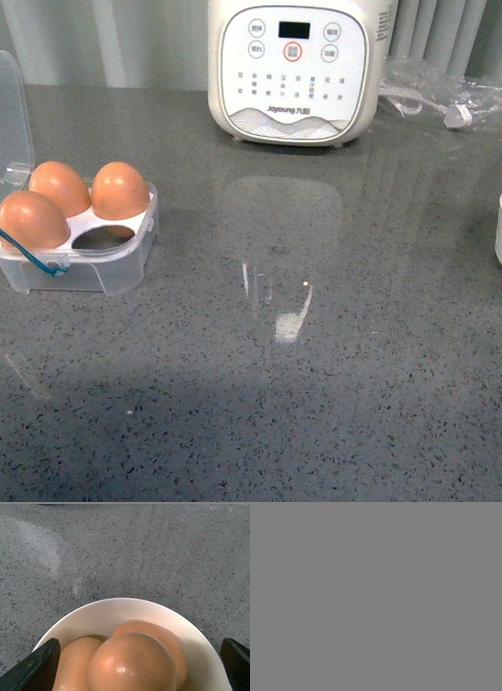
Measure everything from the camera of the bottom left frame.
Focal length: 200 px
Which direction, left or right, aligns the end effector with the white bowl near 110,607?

left

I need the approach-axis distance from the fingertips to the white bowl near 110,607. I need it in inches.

1.8 in

